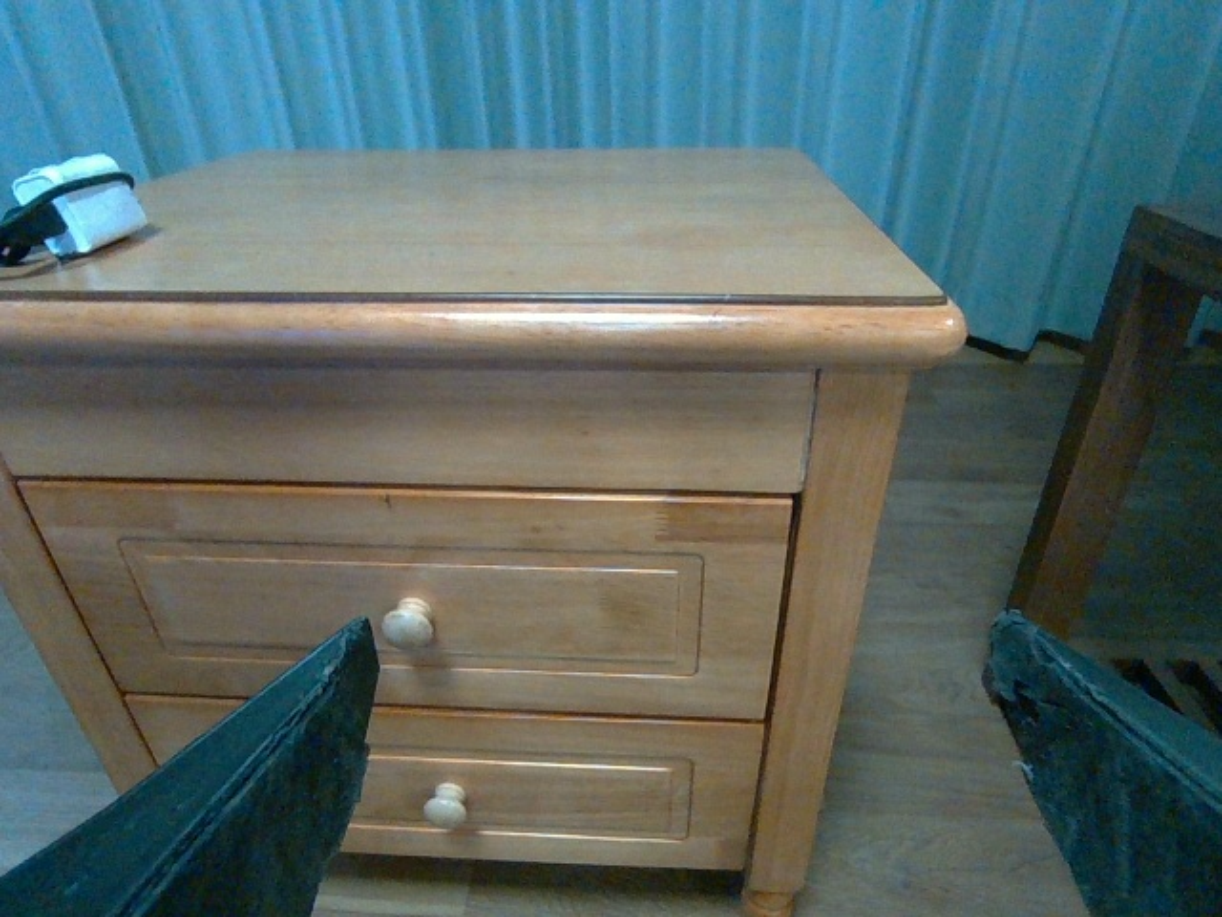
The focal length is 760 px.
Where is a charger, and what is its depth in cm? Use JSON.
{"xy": [79, 207], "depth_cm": 32.9}
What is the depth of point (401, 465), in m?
0.323
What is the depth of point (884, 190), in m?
1.131
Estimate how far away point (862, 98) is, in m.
1.068
